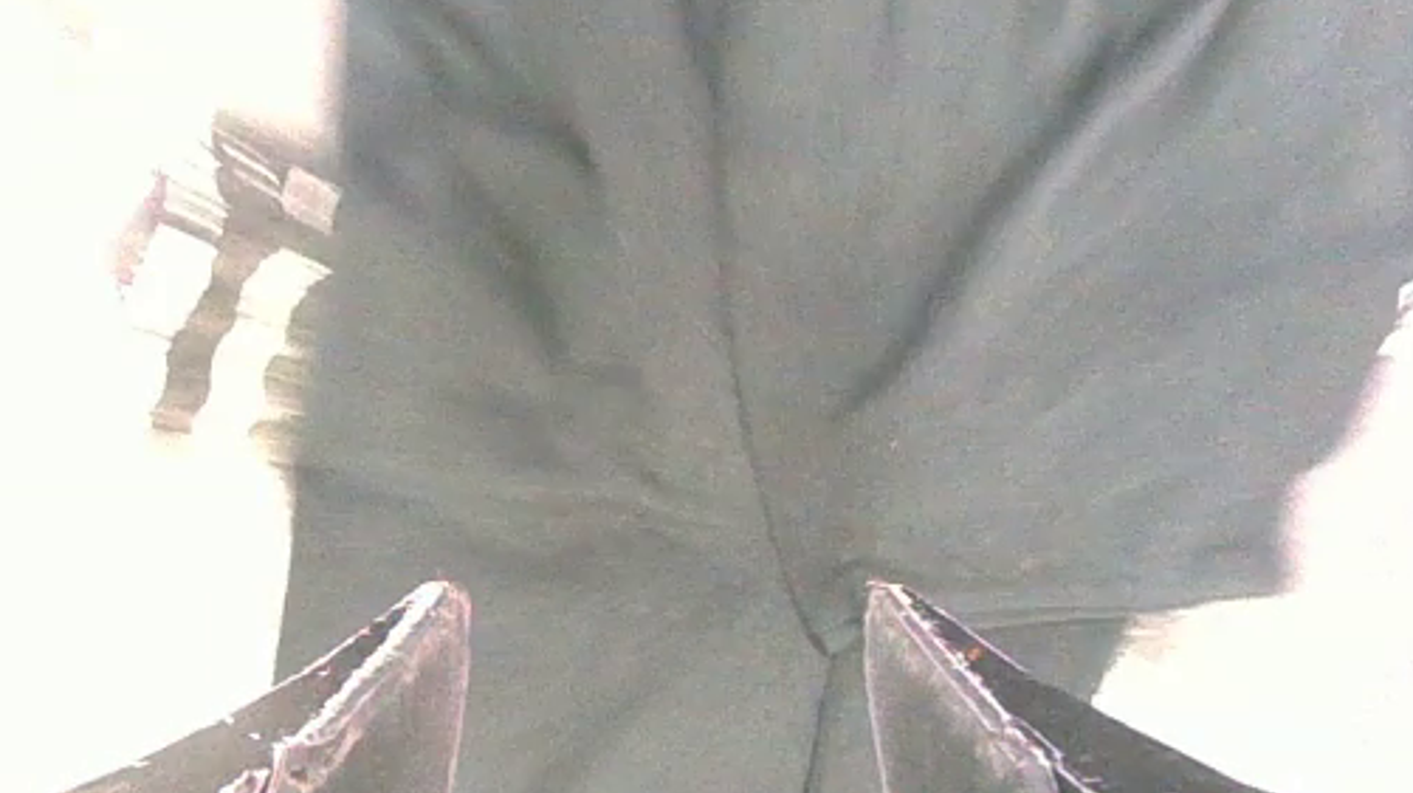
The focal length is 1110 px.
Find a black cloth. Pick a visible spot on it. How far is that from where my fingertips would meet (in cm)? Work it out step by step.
Where the fingertips would meet: pixel (661, 613), depth: about 14.9 cm
Black cloth: pixel (909, 182), depth: about 29.7 cm
Ahead = object depth - fingertip depth = 29.7 - 14.9 = 14.8 cm
Right of the fingertips: about 6.5 cm
Down from the fingertips: about -9.7 cm
Total distance = sqrt(ahead^2 + right^2 + down^2) = sqrt(14.8^2 + 6.5^2 + (-9.7)^2) = 18.9 cm
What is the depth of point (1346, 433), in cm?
29.9
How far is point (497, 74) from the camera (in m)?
0.296
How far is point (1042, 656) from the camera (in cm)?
29.7
